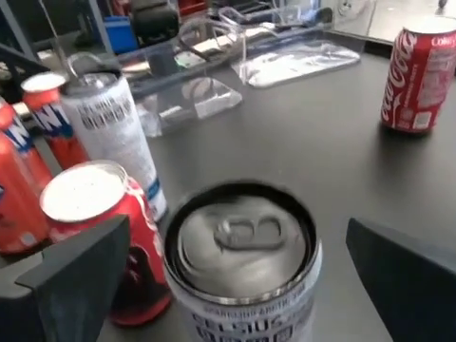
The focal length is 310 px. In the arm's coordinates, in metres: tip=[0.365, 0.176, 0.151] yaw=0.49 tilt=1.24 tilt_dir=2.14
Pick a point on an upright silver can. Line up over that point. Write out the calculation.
Upright silver can: pixel (240, 256)
Where the gripper would land: (241, 226)
Offset right in the picture ≈ -0.002 m
Offset up in the picture ≈ -0.012 m
Picture right, in the arm's axes = (cos(yaw), sin(yaw)) = (cos(0.49), sin(0.49)) = (0.882, 0.471)
Picture up, in the arm's axes = (-sin(yaw), cos(yaw)) = (-0.471, 0.882)
Move = offset right × picture right + offset up × picture up = -0.002 × (0.882, 0.471) + (-0.012) × (-0.471, 0.882) = (0.004, -0.012) m
Target = tip + move = (0.365, 0.176) + (0.004, -0.012) = (0.369, 0.164) m
Length of the move = √(0.004² + (-0.012)²) = 0.013 m
Lined up to begin with (within 0.02 m)? 0.013 < 0.02, so yes
